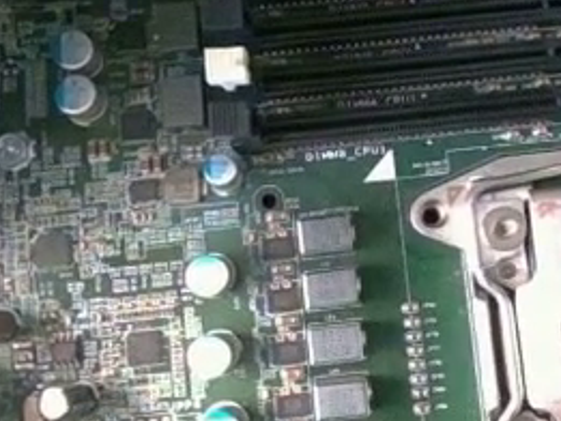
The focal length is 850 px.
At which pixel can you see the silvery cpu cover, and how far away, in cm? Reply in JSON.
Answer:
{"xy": [525, 301], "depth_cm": 16.2}

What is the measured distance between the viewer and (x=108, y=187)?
7.09 inches

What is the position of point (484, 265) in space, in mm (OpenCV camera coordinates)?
(40, 11, 164)

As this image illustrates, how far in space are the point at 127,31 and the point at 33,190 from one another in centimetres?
3.8

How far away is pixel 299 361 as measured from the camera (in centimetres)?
17.1

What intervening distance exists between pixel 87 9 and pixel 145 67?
0.018 metres

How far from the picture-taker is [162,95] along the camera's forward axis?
17.8 cm

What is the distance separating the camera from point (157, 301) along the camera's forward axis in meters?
0.177

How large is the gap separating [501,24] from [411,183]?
0.038 metres

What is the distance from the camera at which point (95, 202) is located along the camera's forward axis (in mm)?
180

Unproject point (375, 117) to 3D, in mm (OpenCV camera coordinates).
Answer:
(20, -19, 173)

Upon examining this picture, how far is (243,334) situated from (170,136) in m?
0.043

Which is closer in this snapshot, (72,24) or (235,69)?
(235,69)

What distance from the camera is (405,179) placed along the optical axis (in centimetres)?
17.3

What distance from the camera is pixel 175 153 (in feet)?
0.588

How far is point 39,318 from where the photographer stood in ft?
0.588
